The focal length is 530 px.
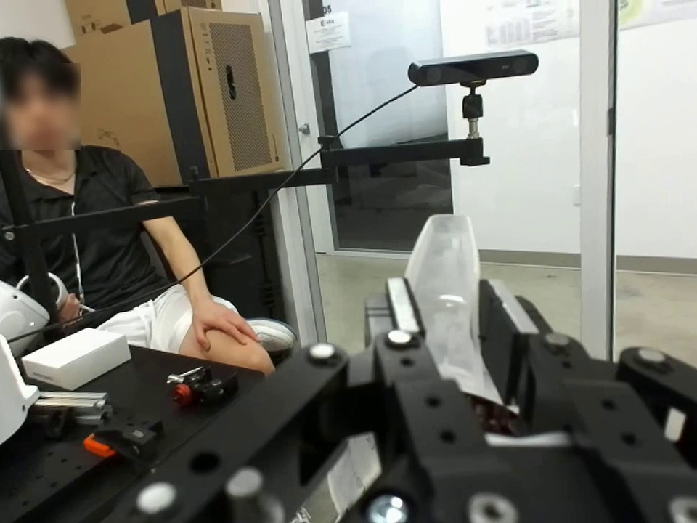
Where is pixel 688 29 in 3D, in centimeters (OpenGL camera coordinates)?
(164.4, 112.2, -258.7)

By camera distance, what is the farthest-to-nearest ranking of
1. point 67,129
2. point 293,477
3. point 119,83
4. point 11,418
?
point 119,83 > point 67,129 > point 11,418 > point 293,477

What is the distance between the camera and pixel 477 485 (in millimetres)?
76

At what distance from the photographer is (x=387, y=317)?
0.152m

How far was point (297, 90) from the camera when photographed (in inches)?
102.73

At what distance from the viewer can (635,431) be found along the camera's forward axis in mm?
92

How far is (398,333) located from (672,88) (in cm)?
315.8

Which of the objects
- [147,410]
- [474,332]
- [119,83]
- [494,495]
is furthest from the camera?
[119,83]

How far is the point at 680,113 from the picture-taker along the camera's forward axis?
271.2cm

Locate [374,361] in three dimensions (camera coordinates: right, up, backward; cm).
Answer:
(0.6, -2.4, -12.7)

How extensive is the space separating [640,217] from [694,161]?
0.386 meters

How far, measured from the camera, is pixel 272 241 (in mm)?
2682

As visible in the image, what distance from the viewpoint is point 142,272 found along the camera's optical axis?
172.9 cm

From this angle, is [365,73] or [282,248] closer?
[282,248]

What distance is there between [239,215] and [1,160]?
1.270 meters

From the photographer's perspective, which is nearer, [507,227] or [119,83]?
[119,83]

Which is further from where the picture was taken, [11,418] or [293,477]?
[11,418]

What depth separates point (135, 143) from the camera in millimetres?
2207

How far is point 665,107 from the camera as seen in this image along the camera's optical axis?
273.2 cm

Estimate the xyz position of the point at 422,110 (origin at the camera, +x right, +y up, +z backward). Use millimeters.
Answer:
(466, 950, -3341)

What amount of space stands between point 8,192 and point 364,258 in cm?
359.9

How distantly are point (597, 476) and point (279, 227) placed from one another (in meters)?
2.635

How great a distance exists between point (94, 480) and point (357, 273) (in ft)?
11.590
